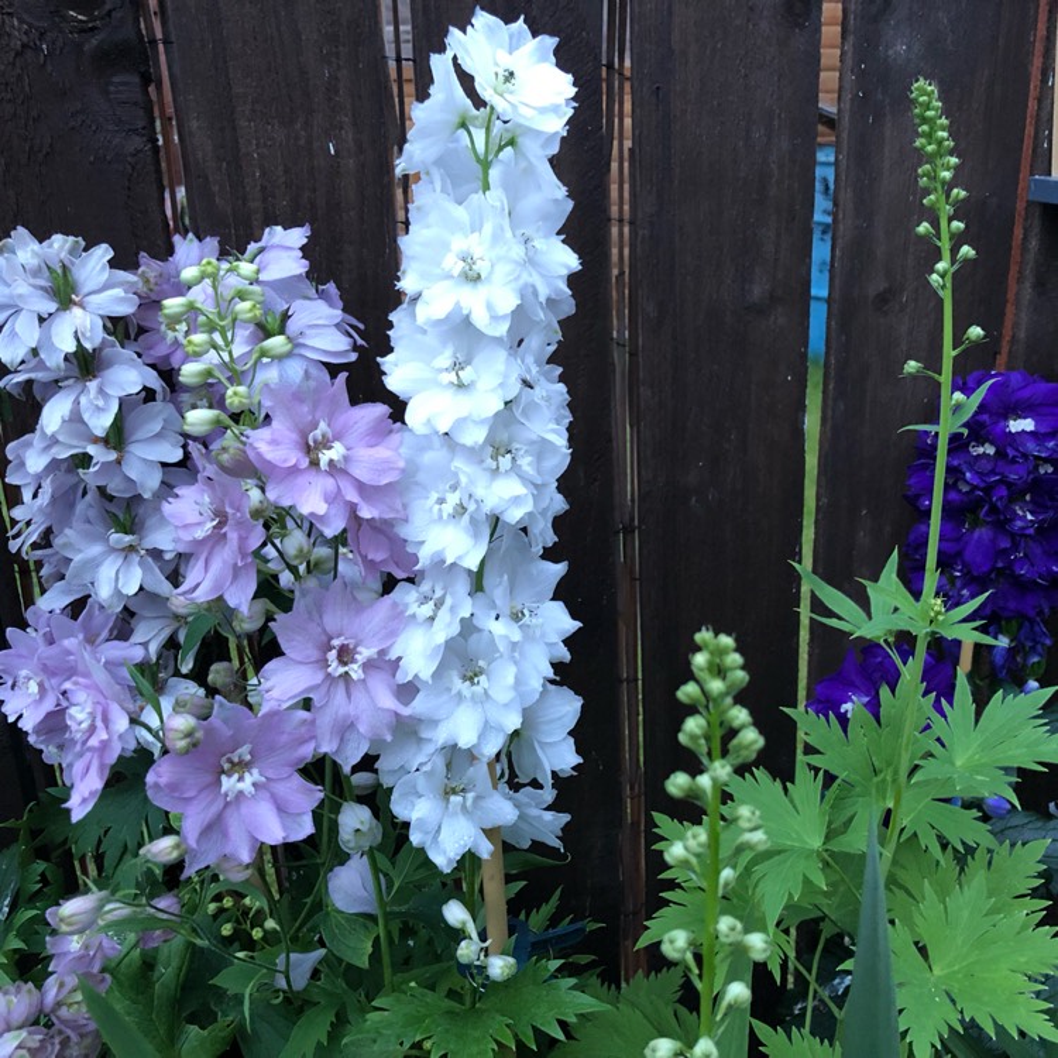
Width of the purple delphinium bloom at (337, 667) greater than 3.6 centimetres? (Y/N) Y
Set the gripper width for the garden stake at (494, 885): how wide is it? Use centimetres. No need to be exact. around 1 centimetre
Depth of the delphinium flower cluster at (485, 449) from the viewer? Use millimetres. around 696 millimetres
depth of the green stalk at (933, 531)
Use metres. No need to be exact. around 0.74 metres
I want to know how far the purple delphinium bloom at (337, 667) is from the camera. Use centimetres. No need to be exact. around 72 centimetres
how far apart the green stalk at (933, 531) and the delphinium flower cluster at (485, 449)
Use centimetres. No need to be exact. around 22 centimetres
